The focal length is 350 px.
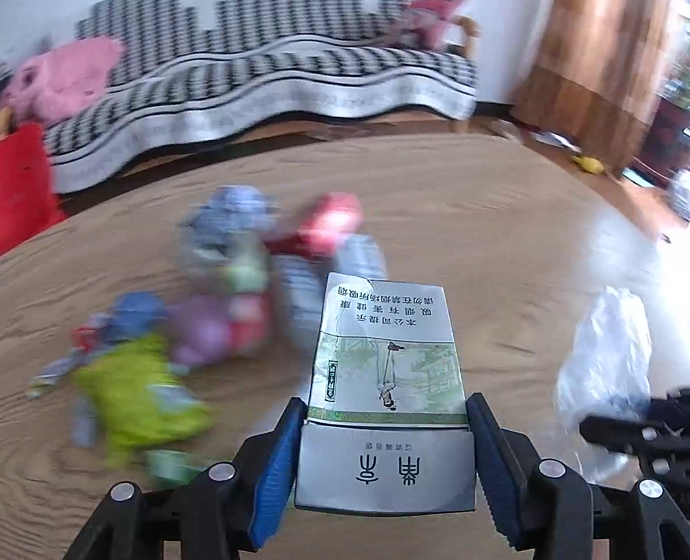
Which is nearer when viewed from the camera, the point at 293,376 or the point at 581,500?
the point at 581,500

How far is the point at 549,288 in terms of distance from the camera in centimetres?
29.4

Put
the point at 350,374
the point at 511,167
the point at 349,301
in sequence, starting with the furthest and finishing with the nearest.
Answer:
the point at 511,167, the point at 349,301, the point at 350,374

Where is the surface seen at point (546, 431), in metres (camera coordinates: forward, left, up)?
(0.197, -0.136, -0.102)

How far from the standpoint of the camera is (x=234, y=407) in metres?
0.218

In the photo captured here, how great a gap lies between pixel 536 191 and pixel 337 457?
0.458 m

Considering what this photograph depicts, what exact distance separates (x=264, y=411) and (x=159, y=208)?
31.1cm

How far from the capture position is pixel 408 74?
0.969 metres

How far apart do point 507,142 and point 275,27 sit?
45.38 inches

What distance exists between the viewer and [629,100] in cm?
125.0

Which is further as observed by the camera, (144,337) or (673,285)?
(673,285)

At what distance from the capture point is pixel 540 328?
0.859ft

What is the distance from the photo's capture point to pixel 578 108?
1.604 metres

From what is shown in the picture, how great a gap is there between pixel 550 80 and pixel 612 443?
2.330 m

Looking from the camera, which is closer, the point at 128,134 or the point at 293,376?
the point at 293,376

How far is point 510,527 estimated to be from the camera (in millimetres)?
57

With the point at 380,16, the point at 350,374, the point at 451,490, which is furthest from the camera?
the point at 380,16

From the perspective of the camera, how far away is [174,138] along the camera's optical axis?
84.7 centimetres

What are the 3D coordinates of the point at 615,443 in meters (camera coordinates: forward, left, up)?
(0.117, -0.127, -0.075)

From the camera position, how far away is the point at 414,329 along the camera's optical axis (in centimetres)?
13.8

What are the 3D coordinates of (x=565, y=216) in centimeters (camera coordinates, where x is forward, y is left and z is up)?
(38.6, -27.8, 8.8)

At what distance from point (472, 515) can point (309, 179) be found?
15.24 inches

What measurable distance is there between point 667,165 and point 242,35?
2.515 meters
